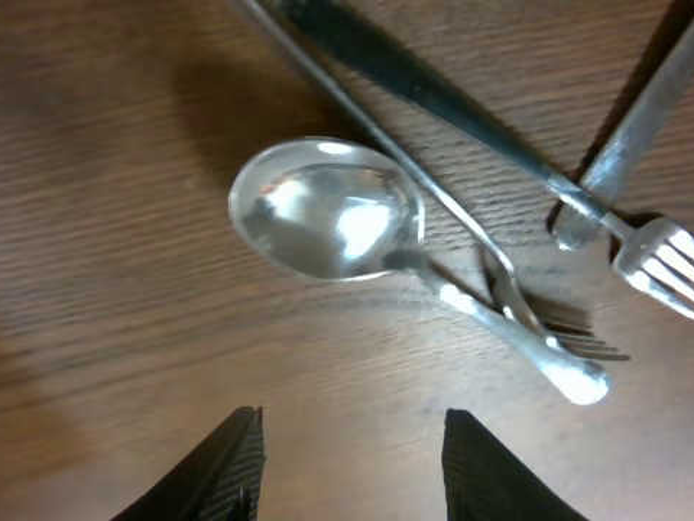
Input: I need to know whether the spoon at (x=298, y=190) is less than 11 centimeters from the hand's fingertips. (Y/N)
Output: Y.
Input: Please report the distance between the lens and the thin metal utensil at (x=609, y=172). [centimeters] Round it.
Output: 15
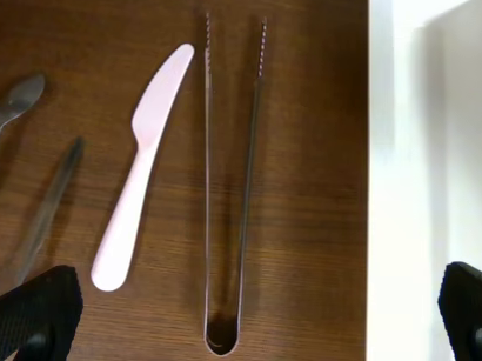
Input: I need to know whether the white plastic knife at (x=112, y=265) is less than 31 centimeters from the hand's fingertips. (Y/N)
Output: Y.
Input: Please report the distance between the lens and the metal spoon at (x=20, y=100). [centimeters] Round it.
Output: 25
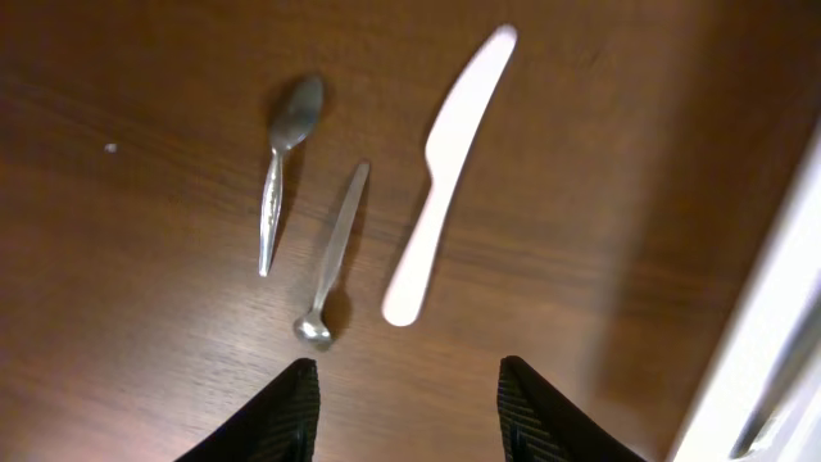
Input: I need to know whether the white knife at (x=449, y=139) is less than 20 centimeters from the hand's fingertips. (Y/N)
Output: Y.
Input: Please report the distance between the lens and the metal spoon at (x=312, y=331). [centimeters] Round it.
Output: 28
